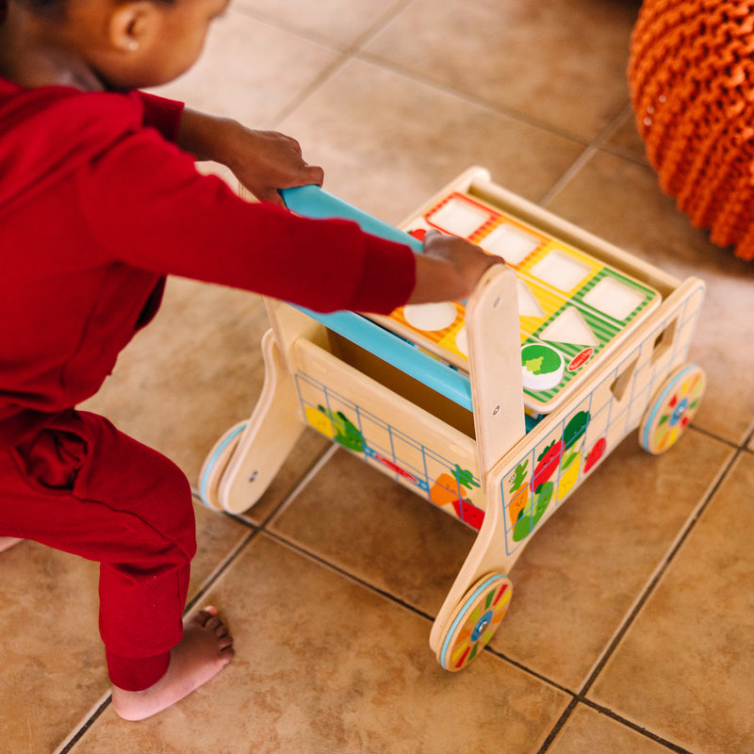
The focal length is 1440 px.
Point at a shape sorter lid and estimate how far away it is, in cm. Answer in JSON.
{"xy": [547, 299], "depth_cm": 115.9}
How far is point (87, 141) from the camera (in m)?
0.858
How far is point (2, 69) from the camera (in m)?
0.887
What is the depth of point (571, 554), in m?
1.251
